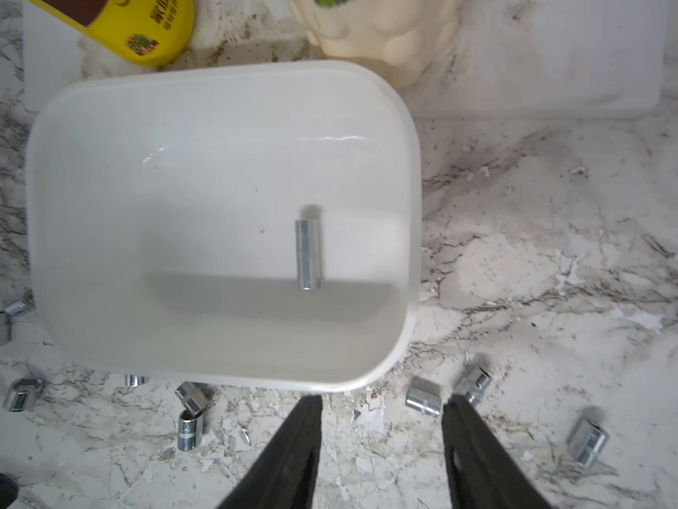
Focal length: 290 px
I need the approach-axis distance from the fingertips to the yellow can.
15.5 centimetres
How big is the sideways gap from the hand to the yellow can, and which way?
14.8 centimetres left
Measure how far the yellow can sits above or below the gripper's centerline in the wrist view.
12.5 centimetres up
